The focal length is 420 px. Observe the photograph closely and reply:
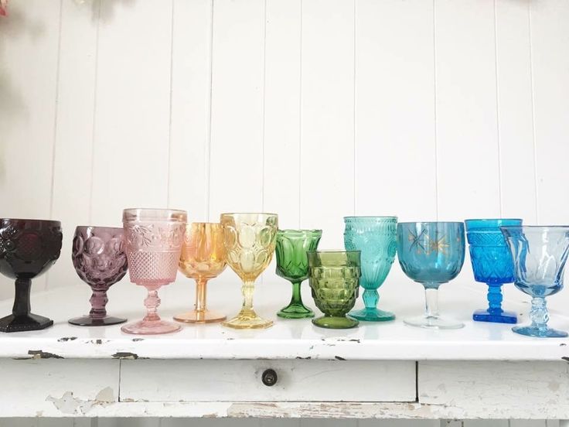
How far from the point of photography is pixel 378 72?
1.32 m

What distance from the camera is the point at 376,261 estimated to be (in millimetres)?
737

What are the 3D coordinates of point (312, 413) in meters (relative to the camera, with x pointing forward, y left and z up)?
(0.58, -0.04, -0.28)

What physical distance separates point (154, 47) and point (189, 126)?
0.91 feet

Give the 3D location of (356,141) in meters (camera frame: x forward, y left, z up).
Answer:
(1.30, -0.23, 0.23)

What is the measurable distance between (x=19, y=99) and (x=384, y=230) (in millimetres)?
1199

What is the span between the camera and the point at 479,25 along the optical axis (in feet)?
4.37

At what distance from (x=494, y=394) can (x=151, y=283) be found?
1.69 ft

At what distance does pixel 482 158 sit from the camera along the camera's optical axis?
51.4 inches

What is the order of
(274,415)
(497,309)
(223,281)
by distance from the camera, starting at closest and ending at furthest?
(274,415) → (497,309) → (223,281)

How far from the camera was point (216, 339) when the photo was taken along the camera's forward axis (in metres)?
0.56

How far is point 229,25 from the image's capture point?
1316 mm

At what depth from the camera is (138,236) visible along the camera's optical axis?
24.5 inches

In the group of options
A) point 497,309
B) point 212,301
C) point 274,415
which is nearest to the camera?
point 274,415

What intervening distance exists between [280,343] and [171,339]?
147mm

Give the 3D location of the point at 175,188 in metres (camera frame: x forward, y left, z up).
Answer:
(1.28, 0.34, 0.08)

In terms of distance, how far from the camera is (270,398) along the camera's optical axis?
58cm

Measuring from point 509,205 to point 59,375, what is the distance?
1270 millimetres

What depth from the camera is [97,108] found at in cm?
129

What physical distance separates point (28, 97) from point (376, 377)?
1.30 m

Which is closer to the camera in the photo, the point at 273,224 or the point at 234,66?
the point at 273,224

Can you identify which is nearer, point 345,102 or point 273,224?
point 273,224
